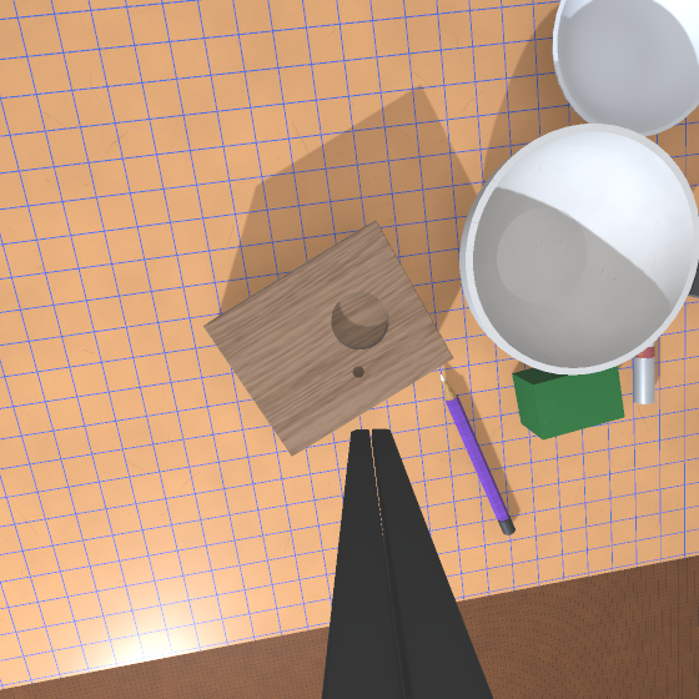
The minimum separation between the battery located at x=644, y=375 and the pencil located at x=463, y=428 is 127mm.
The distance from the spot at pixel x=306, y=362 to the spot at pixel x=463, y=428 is 142mm.
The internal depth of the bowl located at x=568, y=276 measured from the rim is 55mm.
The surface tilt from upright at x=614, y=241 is 52°.
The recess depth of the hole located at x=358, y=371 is 5mm.
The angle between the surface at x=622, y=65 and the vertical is 90°.
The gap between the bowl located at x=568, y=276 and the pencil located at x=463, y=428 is 50mm.
